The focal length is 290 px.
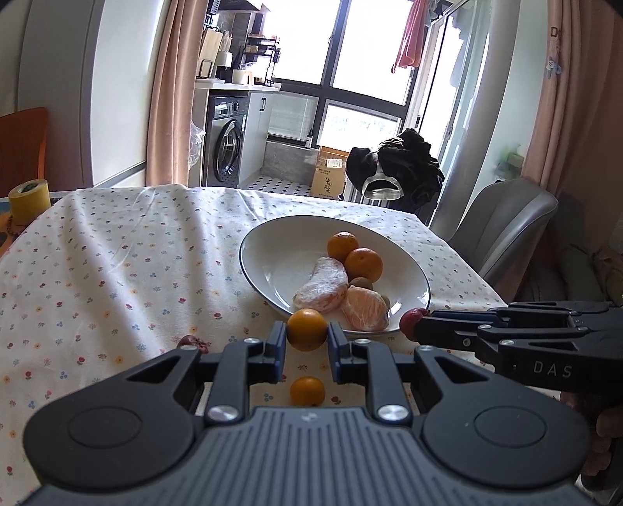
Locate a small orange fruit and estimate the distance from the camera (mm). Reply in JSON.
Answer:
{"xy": [307, 329], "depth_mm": 136}

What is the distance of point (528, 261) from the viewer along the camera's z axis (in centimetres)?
105.5

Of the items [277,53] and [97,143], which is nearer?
[97,143]

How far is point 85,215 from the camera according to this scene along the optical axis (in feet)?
1.113

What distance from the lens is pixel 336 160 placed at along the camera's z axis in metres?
2.428

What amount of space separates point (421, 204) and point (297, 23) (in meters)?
2.363

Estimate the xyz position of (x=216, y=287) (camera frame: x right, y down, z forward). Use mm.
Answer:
(-92, 29, 282)

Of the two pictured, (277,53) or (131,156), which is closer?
(131,156)

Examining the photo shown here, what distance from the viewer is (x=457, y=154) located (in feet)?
3.869

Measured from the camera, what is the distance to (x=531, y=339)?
11.1 cm

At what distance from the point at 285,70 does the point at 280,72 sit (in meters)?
0.053

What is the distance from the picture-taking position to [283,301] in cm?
28.3

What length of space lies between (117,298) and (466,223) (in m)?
1.349

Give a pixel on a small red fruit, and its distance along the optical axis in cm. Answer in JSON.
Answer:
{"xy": [411, 320], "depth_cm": 18.1}

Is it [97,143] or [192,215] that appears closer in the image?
[192,215]

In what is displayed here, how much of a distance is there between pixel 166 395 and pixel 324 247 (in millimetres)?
320

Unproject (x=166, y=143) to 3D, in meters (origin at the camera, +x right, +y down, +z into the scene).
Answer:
(-0.597, -0.490, 1.051)

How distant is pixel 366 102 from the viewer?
244.6 centimetres

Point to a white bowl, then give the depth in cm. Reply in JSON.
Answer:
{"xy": [273, 249], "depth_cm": 33.2}

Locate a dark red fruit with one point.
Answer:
[191,342]

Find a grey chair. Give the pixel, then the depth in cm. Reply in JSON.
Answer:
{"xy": [502, 222], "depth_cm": 98.5}

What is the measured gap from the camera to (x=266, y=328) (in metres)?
0.256

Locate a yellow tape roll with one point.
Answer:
(29, 200)
